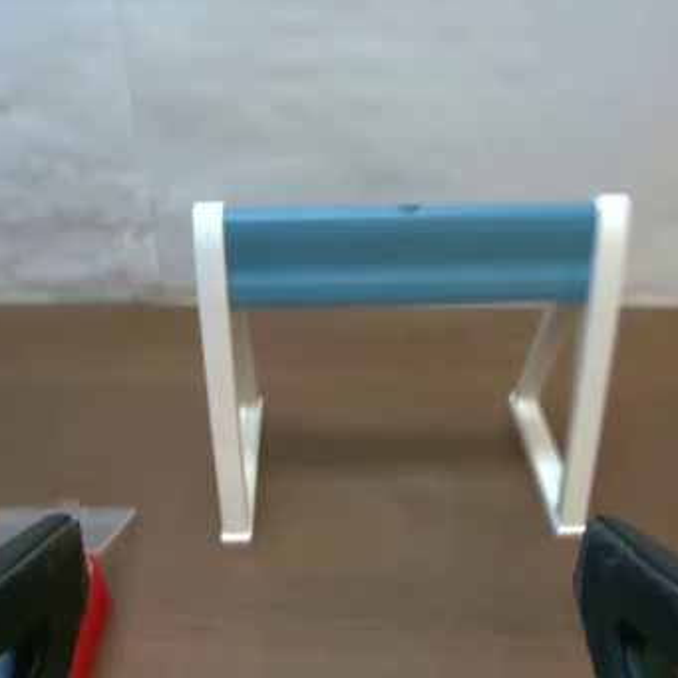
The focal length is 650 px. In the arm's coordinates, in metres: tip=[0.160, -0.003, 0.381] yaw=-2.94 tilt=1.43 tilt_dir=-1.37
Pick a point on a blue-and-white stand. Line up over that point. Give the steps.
Blue-and-white stand: pixel (406, 257)
Where the gripper would land: below the image
Gap right in the image: about 0.044 m
Gap up in the image: about 0.332 m
Image right, in the arm's axes = (cos(yaw), sin(yaw)) = (cos(-2.94), sin(-2.94)) = (-0.980, -0.200)
Image up, in the arm's axes = (-sin(yaw), cos(yaw)) = (0.200, -0.980)
Move = gap right * image right + gap up * image up = 0.044 * (-0.980, -0.200) + 0.332 * (0.200, -0.980) = (0.023, -0.334) m
Goal = tip + move = (0.160, -0.003) + (0.023, -0.334) = (0.183, -0.337) m
Distance to move = sqrt(0.023^2 + (-0.334)^2) = 0.335 m
Lined up already (within 0.02 m)? 0.335 >= 0.02, so no
